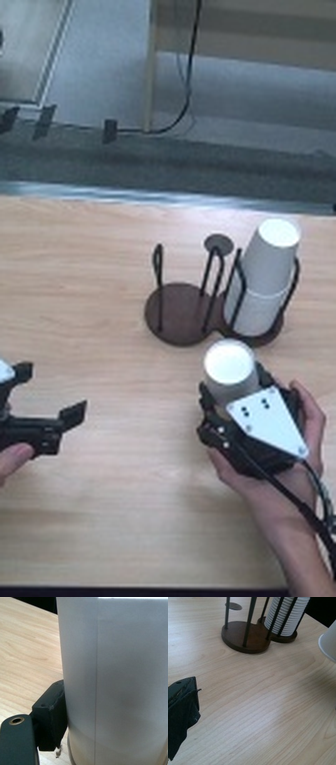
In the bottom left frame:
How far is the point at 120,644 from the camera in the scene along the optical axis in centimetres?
4.6

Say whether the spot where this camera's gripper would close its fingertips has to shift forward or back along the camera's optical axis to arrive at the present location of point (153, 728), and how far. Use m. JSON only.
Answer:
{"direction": "back", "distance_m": 0.047}

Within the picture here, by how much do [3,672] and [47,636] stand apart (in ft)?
0.536

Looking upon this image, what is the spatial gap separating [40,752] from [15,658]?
0.618ft

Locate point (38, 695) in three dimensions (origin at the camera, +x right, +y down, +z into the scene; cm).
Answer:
(-6.4, 2.1, 23.0)

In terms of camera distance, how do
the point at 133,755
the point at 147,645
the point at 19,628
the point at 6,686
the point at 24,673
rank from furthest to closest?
the point at 19,628
the point at 24,673
the point at 6,686
the point at 133,755
the point at 147,645

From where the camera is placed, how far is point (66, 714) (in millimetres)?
86

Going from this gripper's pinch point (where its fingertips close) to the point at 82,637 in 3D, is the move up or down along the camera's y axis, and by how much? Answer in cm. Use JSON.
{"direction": "up", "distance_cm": 2.3}

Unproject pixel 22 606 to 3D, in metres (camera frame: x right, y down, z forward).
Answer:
(-0.198, -0.243, 0.527)

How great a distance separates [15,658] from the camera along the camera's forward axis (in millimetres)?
292

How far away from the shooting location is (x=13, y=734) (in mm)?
61

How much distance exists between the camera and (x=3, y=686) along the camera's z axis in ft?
0.769

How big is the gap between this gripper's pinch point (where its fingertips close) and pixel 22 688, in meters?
0.170

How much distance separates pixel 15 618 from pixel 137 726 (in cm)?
46.7

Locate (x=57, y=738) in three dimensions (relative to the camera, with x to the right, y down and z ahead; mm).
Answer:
(-12, 28, 77)

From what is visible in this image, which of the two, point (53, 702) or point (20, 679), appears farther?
point (20, 679)

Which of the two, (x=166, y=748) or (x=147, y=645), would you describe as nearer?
(x=147, y=645)

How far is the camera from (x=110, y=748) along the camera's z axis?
0.068m

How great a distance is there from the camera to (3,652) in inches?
11.87

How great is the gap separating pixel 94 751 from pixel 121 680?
0.040 m

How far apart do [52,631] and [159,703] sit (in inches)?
15.68

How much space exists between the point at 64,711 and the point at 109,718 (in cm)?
3.2

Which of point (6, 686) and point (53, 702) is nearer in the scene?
point (53, 702)

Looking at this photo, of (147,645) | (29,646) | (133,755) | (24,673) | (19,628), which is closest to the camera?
(147,645)

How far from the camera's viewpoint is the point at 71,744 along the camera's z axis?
87 millimetres

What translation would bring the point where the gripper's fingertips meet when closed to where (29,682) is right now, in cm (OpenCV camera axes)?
(-10.8, -0.6, 13.8)

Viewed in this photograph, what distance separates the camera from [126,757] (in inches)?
2.69
